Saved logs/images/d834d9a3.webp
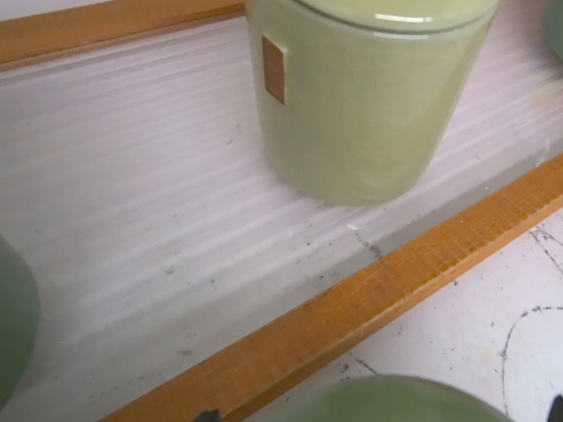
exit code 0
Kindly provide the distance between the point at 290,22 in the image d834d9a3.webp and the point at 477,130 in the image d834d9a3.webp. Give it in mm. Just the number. 139
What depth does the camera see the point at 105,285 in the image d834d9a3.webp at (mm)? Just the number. 170
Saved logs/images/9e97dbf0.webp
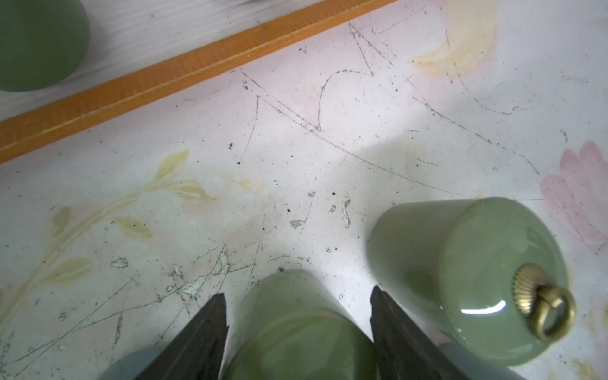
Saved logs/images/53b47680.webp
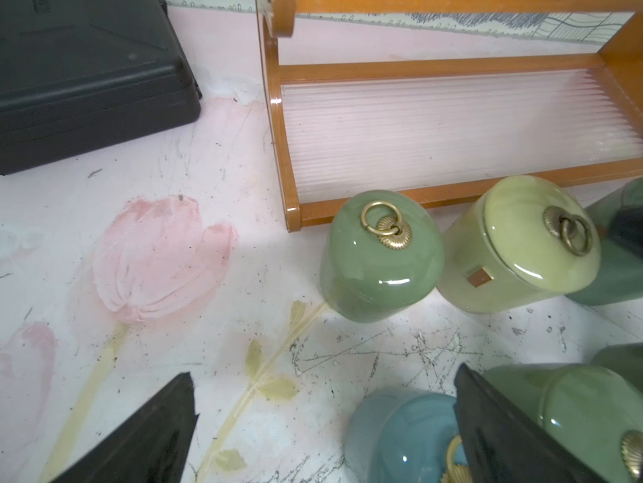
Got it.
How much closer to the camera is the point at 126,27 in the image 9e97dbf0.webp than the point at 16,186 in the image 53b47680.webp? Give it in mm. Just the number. 86
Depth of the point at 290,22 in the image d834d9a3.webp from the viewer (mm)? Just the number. 108
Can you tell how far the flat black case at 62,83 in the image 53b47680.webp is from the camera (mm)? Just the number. 211
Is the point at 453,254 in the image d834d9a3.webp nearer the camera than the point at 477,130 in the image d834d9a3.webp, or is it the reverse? point at 453,254 in the image d834d9a3.webp
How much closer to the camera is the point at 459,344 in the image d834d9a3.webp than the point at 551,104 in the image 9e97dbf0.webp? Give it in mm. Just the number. 74
